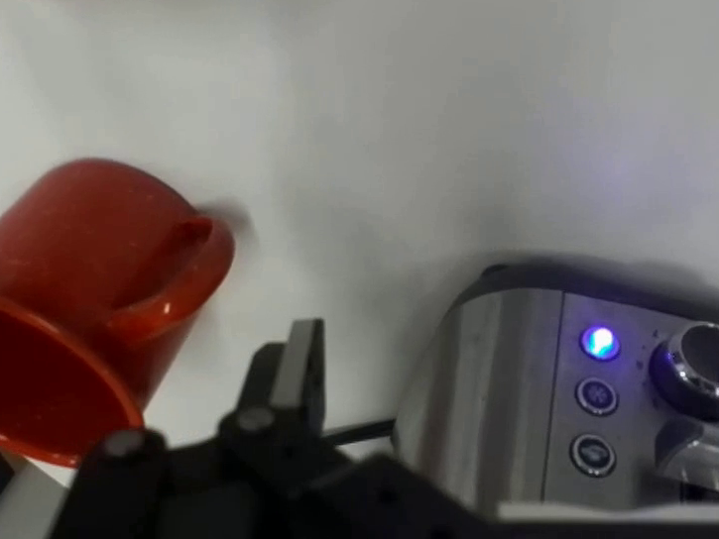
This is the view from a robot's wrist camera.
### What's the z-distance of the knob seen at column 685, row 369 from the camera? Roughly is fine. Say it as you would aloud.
Seven inches

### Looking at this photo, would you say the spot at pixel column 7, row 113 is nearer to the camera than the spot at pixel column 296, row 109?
No

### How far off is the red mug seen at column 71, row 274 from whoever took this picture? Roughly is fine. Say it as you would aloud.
Nine inches

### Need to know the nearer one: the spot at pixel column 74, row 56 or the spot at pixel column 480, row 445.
The spot at pixel column 480, row 445

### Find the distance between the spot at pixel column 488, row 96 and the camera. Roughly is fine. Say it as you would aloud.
Eight inches

